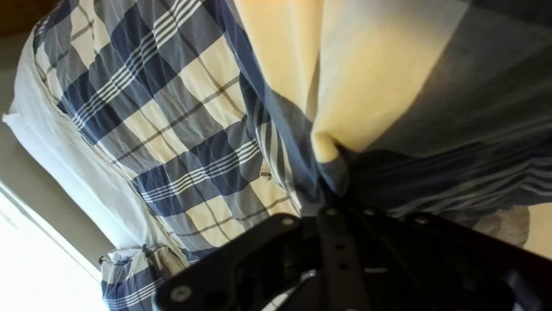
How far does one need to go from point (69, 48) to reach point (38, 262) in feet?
3.787

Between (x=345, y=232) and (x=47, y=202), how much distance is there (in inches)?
71.06

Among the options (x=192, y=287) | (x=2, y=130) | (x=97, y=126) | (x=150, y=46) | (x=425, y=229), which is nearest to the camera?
(x=192, y=287)

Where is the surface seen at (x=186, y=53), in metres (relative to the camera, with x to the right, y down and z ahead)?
(-0.182, -0.207, 0.630)

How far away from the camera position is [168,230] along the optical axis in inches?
44.94

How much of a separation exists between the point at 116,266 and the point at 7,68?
3.018 feet

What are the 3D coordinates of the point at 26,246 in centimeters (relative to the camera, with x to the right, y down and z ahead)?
(-115.3, 41.0, 145.4)

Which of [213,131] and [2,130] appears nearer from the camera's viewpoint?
[213,131]

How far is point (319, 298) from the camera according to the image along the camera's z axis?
3.37 inches

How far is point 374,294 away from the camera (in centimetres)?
8.3

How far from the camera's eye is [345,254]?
0.094 metres

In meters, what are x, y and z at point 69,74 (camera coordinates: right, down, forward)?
(-0.569, -0.227, 0.866)

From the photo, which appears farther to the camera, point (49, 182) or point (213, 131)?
point (49, 182)

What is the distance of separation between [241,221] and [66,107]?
24.75 inches

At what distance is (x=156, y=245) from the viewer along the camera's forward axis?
1238 millimetres

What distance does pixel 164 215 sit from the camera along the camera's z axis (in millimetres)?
1077

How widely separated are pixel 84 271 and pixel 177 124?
1249mm

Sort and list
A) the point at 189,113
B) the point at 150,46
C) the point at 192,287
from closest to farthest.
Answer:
the point at 192,287, the point at 150,46, the point at 189,113

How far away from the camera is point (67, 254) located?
1.558 meters

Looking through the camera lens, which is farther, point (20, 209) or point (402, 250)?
point (20, 209)

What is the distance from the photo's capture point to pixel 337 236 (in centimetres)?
10.6

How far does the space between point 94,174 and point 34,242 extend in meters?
0.650

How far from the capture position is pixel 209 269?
0.095 m
